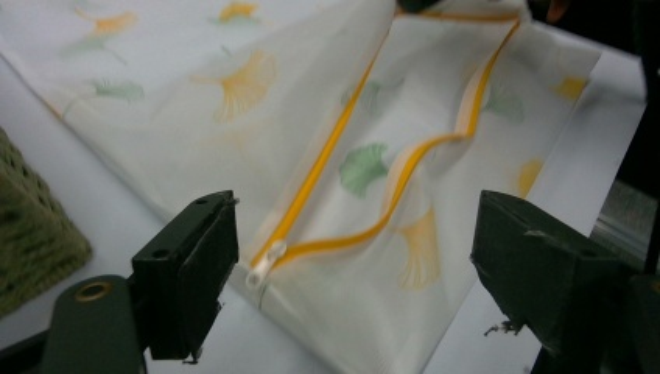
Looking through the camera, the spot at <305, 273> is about 19 centimeters away.
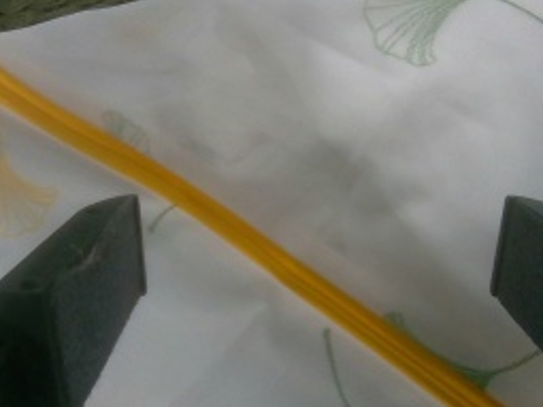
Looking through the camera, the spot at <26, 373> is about 7 centimeters away.
